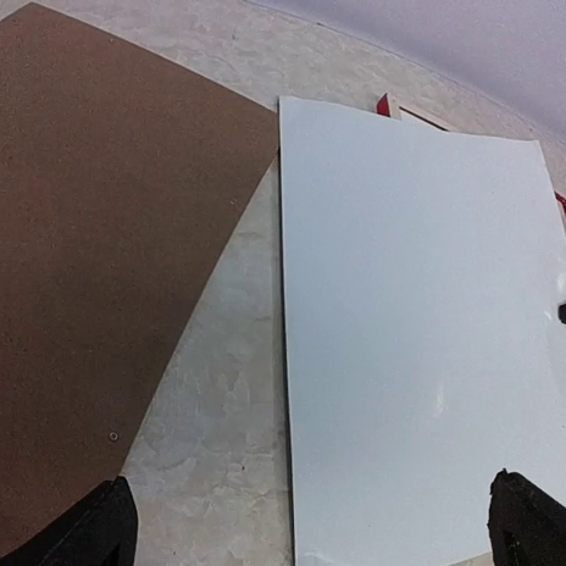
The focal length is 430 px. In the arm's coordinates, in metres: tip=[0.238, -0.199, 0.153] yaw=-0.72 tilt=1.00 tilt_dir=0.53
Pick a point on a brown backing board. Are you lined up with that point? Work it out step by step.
Brown backing board: pixel (88, 173)
Spot straight below the gripper: (193, 498)
Gap right in the picture ≈ -0.093 m
Gap up in the picture ≈ 0.196 m
Picture right, in the arm's axes = (cos(yaw), sin(yaw)) = (cos(-0.72), sin(-0.72)) = (0.752, -0.659)
Picture up, in the arm's axes = (-sin(yaw), cos(yaw)) = (0.659, 0.752)
Move = gap right × picture right + gap up × picture up = -0.093 × (0.752, -0.659) + 0.196 × (0.659, 0.752) = (0.059, 0.209) m
New position = tip + move = (0.238, -0.199) + (0.059, 0.209) = (0.297, 0.010) m
Distance to move = √(0.059² + 0.209²) = 0.217 m
Lined up (within 0.02 m)? 0.217 ≥ 0.02, so no
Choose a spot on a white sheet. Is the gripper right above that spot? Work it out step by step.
White sheet: pixel (438, 375)
Spot straight below the gripper: (193, 498)
Gap right in the picture ≈ 0.175 m
Gap up in the picture ≈ 0.086 m
Picture right, in the arm's axes = (cos(yaw), sin(yaw)) = (cos(-0.72), sin(-0.72)) = (0.752, -0.659)
Picture up, in the arm's axes = (-sin(yaw), cos(yaw)) = (0.659, 0.752)
Move = gap right × picture right + gap up × picture up = 0.175 × (0.752, -0.659) + 0.086 × (0.659, 0.752) = (0.188, -0.051) m
New position = tip + move = (0.238, -0.199) + (0.188, -0.051) = (0.426, -0.250) m
Distance to move = √(0.188² + (-0.051)²) = 0.195 m
Lined up (within 0.02 m)? 0.195 ≥ 0.02, so no
